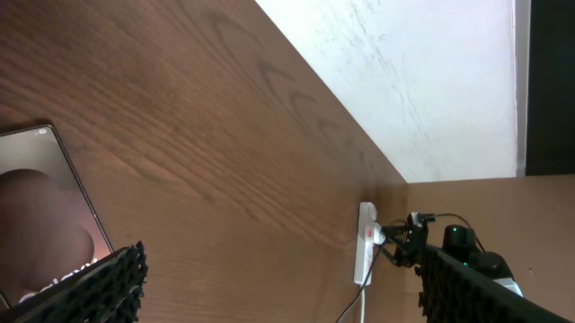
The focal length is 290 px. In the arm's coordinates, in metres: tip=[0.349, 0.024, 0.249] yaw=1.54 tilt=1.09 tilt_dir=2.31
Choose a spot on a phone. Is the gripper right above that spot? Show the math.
Phone: pixel (55, 241)
Where the gripper would land: (40, 236)
Gap right in the image ≈ 0.010 m
Gap up in the image ≈ -0.005 m
Image right, in the arm's axes = (cos(yaw), sin(yaw)) = (cos(1.54), sin(1.54)) = (0.031, 1.000)
Image up, in the arm's axes = (-sin(yaw), cos(yaw)) = (-1.000, 0.031)
Move = gap right * image right + gap up * image up = 0.010 * (0.031, 1.000) + (-0.005) * (-1.000, 0.031) = (0.005, 0.010) m
New position = tip + move = (0.349, 0.024) + (0.005, 0.010) = (0.354, 0.034) m
Distance to move = sqrt(0.005^2 + 0.010^2) = 0.011 m
Lined up (within 0.02 m)? 0.011 < 0.02, so yes
